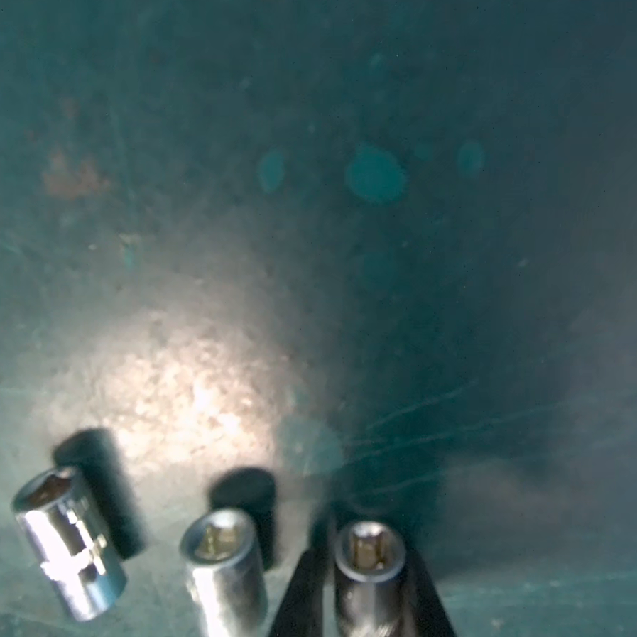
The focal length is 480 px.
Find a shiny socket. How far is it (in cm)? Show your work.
Location: (221, 552)
Edges: (187, 586), (263, 571)
Span in the image = sqrt((263 - 187)^2 + (586 - 571)^2) = 77 px
Physical span ≈ 1.3 cm
Depth = focal length * physical span / span in the image = 480 * 1.3 / 77 = 8.1 cm
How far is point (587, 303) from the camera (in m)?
0.071
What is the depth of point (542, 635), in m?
0.097
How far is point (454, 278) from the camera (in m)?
0.071
